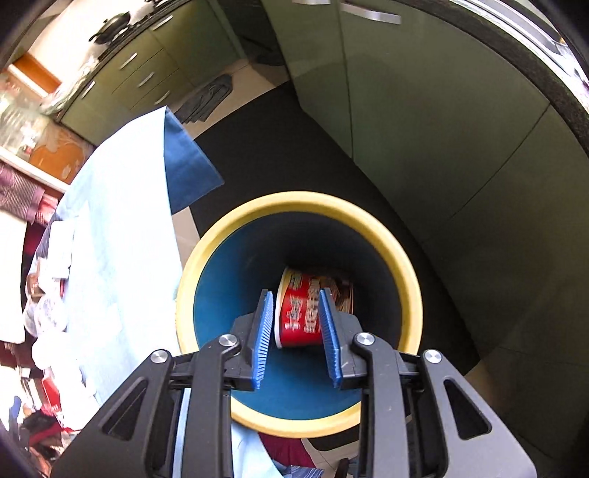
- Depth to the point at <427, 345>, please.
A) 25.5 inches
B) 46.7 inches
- A)
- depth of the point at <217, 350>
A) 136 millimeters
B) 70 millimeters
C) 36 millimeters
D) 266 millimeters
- B)
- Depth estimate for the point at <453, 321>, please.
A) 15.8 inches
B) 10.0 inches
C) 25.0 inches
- C)
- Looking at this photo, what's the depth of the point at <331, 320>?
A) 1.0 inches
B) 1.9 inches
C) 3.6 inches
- C)
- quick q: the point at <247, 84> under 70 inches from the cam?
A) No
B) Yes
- B)
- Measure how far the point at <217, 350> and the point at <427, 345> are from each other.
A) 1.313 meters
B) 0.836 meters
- B)
